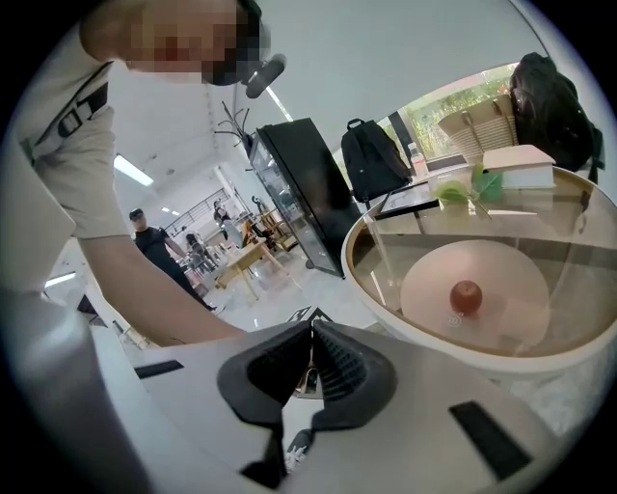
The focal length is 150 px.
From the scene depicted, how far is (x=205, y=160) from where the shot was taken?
3.09 meters

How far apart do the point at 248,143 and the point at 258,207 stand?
2.19m

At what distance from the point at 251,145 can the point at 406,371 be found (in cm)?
153.2

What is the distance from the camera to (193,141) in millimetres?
2302

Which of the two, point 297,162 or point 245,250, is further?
point 245,250

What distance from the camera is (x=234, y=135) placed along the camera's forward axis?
2.35 m

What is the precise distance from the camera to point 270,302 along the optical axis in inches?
52.67

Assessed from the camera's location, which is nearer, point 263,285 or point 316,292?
point 316,292

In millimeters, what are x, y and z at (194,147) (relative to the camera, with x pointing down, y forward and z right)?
(-2415, 2475, -2768)

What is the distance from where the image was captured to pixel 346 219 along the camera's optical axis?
1022 mm

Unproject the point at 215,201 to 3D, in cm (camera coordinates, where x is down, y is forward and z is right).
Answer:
(-135.1, 358.0, -270.2)

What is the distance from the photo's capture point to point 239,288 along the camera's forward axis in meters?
2.26

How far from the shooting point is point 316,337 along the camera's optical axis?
0.10 meters

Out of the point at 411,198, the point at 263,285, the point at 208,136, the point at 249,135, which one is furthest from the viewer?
the point at 208,136

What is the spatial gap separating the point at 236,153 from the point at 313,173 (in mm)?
2991

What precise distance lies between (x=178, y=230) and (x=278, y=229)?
2.89 meters

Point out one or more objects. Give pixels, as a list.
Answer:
- book (521, 159)
- apple (466, 297)

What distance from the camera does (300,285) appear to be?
1320 mm
